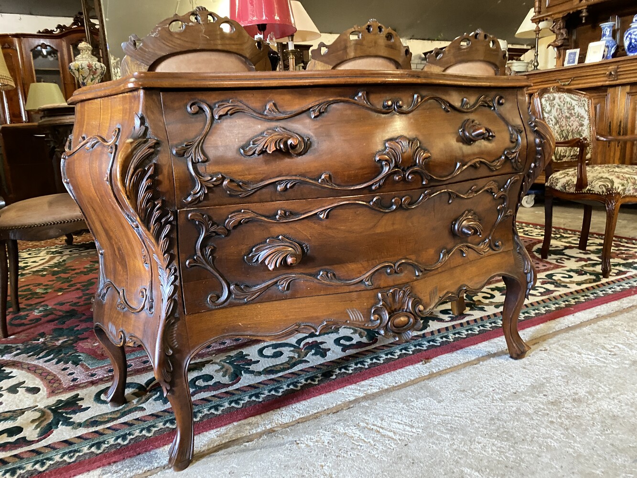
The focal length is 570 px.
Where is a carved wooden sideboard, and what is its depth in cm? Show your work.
Pixel: (296, 208)
Endpoints: (93, 231), (540, 169)
Size in the image = sqrt((540 - 93)**2 + (231 - 169)**2) = 451 px
Real size ~ 115.2 cm
Distance from the camera = focal length * real size / size in the image = 570 * 115.2 / 451 = 145.6 cm
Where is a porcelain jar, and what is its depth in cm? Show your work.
Pixel: (86, 66)
Endpoints: (80, 43), (91, 84)
Size in the image = sqrt((91 - 80)**2 + (84 - 43)**2) = 42 px
Real size ~ 22.7 cm
Distance from the camera = focal length * real size / size in the image = 570 * 22.7 / 42 = 308.1 cm
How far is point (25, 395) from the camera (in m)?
1.797
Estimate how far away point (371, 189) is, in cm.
146.9
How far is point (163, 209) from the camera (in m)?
1.345
